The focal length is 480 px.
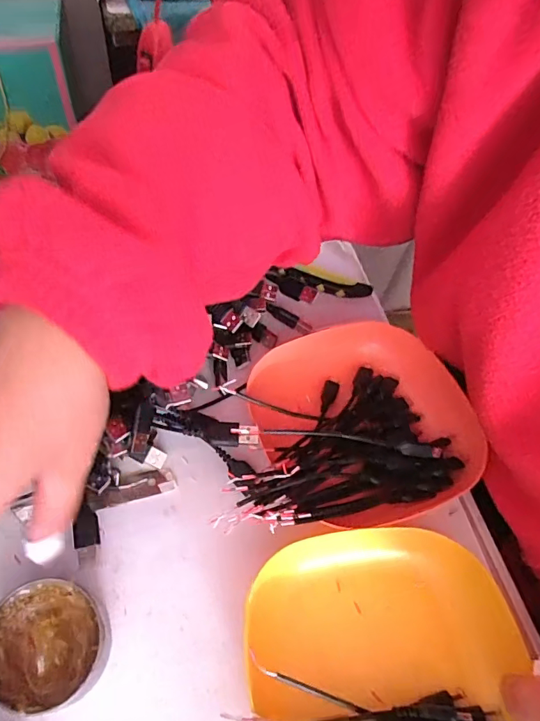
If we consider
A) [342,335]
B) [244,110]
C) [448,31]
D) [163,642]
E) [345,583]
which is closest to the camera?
[448,31]

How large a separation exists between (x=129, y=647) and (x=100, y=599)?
0.032 m

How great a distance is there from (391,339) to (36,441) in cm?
25.8

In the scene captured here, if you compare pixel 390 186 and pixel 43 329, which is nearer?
pixel 43 329

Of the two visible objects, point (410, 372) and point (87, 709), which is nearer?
point (87, 709)

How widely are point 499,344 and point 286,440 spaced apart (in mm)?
131

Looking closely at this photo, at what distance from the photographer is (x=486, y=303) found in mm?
239

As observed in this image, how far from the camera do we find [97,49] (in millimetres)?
953

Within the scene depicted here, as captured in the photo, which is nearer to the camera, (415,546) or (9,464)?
(9,464)

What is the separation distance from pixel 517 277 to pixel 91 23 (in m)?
0.996

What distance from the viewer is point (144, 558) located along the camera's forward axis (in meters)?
0.280

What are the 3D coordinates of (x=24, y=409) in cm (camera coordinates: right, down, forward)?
(-9.8, 2.0, 17.8)

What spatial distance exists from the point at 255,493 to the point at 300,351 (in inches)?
4.66

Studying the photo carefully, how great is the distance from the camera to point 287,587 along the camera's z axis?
0.895 ft

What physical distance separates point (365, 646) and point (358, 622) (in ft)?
0.041

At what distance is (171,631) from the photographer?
260 mm

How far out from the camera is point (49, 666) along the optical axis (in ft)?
0.790

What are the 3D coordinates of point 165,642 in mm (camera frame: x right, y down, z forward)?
(-61, 163, 257)

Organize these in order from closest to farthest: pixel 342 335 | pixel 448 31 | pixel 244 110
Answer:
1. pixel 448 31
2. pixel 244 110
3. pixel 342 335

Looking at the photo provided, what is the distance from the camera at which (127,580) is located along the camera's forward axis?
0.895ft

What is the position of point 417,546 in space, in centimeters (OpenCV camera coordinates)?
(8.3, 11.0, 28.1)

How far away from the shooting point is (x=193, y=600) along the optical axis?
0.884 feet

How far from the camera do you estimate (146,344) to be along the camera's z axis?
193 millimetres
